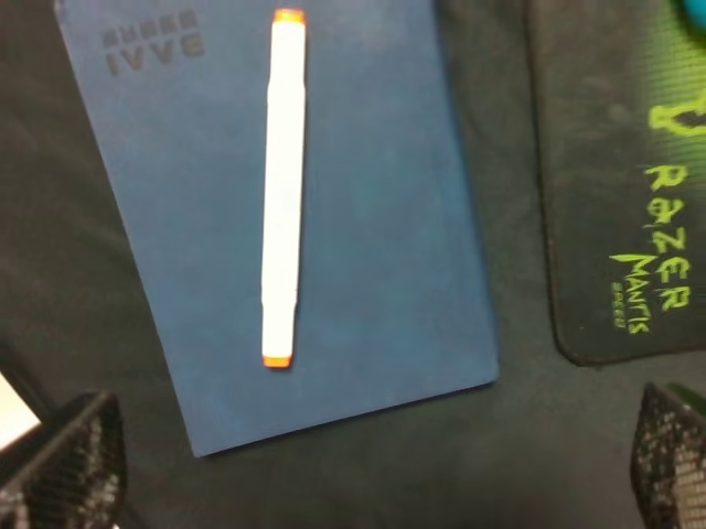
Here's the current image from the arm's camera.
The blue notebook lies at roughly thirty-two centimetres from the camera.
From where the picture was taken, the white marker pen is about twenty-nine centimetres away.
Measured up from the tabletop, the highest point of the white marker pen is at two centimetres.
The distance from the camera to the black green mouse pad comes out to thirty-two centimetres.
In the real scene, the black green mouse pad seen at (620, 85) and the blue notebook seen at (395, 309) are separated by fifteen centimetres, point to point.
